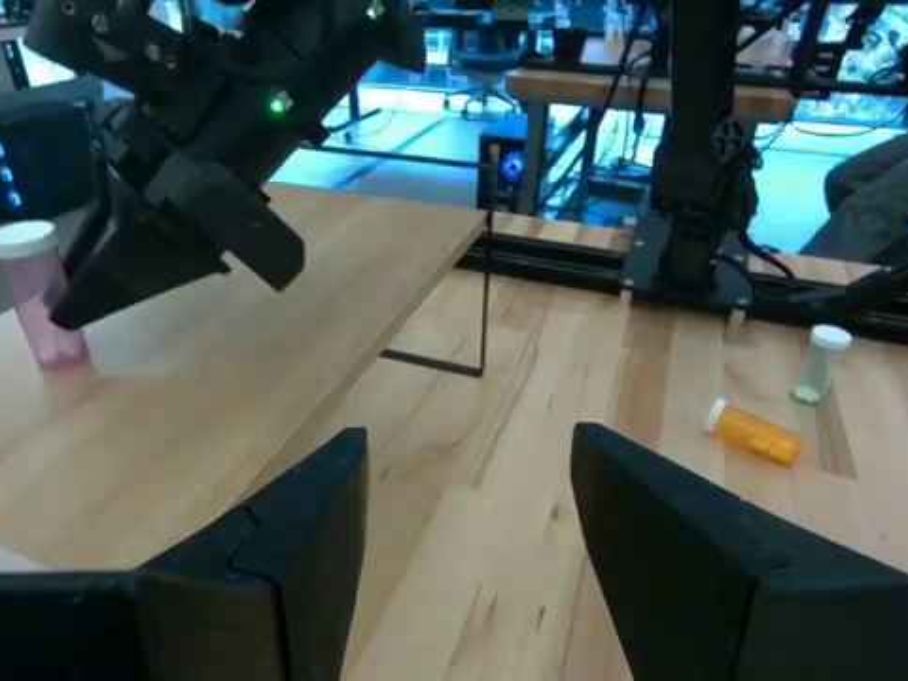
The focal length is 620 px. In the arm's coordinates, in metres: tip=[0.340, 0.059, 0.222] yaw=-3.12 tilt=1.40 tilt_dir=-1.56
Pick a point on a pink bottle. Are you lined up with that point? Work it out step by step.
Pink bottle: at (21, 244)
Going straight down, the gripper lands: below the picture
Gap right in the picture: about -0.171 m
Gap up in the picture: about 0.152 m
Picture right, in the arm's axes = (cos(yaw), sin(yaw)) = (cos(-3.12), sin(-3.12)) = (-1.000, -0.022)
Picture up, in the arm's axes = (-sin(yaw), cos(yaw)) = (0.022, -1.000)
Move = gap right * picture right + gap up * picture up = -0.171 * (-1.000, -0.022) + 0.152 * (0.022, -1.000) = (0.174, -0.148) m
Goal = tip + move = (0.340, 0.059) + (0.174, -0.148) = (0.514, -0.089) m
Distance to move = sqrt(0.174^2 + (-0.148)^2) = 0.228 m
Lined up (within 0.02 m)? 0.228 >= 0.02, so no
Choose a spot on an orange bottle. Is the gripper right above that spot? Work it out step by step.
Orange bottle: at (736, 426)
Going straight down, the gripper lands: below the picture
Gap right in the picture: about 0.234 m
Gap up in the picture: about 0.275 m
Picture right, in the arm's axes = (cos(yaw), sin(yaw)) = (cos(-3.12), sin(-3.12)) = (-1.000, -0.022)
Picture up, in the arm's axes = (-sin(yaw), cos(yaw)) = (0.022, -1.000)
Move = gap right * picture right + gap up * picture up = 0.234 * (-1.000, -0.022) + 0.275 * (0.022, -1.000) = (-0.228, -0.280) m
Goal = tip + move = (0.340, 0.059) + (-0.228, -0.280) = (0.112, -0.221) m
Distance to move = sqrt((-0.228)^2 + (-0.280)^2) = 0.361 m
Lined up (within 0.02 m)? 0.361 >= 0.02, so no
